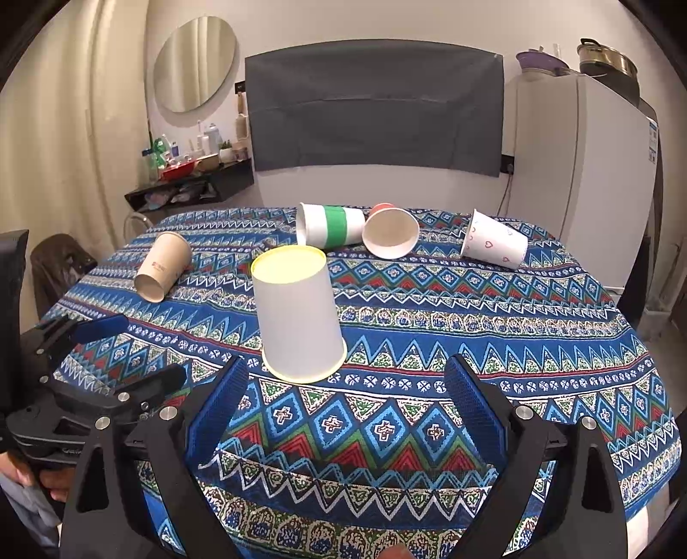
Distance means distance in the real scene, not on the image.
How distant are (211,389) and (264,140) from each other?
1.264 meters

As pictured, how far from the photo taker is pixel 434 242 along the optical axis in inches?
16.05

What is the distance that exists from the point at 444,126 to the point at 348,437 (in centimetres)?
116.2

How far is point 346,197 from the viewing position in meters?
1.174

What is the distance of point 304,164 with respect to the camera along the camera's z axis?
110.9cm

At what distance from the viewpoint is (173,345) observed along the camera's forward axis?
229mm

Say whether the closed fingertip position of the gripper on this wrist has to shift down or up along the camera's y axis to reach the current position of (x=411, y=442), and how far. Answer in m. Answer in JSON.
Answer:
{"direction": "down", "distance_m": 0.070}

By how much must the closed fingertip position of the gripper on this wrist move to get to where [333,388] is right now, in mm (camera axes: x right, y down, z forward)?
(-8, 43, 67)

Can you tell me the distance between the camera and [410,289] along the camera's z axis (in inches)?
11.92

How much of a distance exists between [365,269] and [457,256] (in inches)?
5.85

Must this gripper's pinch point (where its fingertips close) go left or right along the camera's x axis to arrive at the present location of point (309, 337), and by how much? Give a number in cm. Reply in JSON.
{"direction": "left", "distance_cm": 2.4}

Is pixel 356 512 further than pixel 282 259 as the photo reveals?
No

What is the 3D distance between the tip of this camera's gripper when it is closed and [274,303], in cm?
6.4

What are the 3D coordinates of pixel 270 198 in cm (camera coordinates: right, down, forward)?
(-35.9, -44.1, 123.6)

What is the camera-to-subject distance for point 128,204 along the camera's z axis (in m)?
0.991

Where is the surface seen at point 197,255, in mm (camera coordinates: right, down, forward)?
(-248, -54, 402)

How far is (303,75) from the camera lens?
0.874m

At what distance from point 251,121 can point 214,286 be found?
3.532ft

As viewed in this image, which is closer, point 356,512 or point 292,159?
point 356,512

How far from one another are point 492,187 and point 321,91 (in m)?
0.874

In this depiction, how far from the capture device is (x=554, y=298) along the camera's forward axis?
27.2cm

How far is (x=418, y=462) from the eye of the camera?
140mm

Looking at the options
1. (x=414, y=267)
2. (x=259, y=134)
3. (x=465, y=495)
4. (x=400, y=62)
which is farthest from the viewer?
(x=259, y=134)

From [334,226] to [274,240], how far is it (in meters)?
0.121

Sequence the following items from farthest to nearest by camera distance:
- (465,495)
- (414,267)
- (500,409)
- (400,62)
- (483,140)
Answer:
(483,140)
(400,62)
(414,267)
(465,495)
(500,409)

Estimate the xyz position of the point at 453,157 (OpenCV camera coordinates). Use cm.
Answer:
(48.3, -56.3, 98.1)
